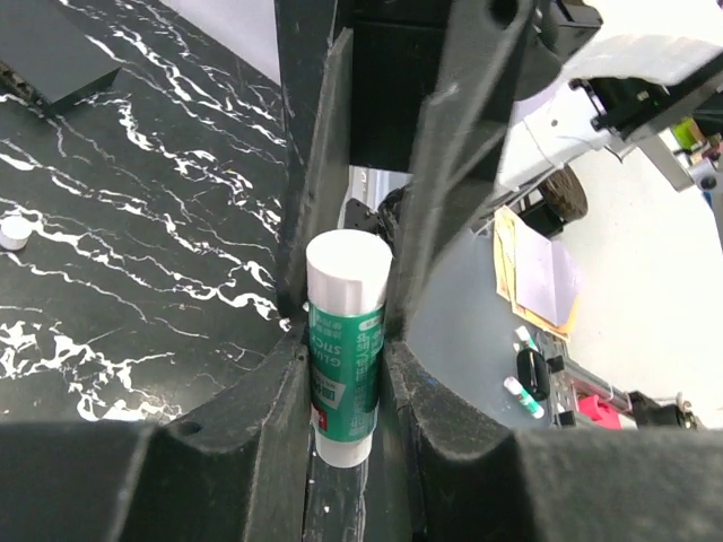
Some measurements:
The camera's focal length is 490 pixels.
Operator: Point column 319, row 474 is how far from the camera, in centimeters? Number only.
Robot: 48
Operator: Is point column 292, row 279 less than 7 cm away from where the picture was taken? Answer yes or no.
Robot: No.
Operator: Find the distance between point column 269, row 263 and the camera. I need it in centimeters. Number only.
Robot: 56
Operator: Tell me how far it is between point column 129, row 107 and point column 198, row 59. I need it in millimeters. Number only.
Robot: 155
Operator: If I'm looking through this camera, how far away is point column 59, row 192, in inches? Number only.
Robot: 17
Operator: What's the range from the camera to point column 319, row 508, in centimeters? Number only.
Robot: 47
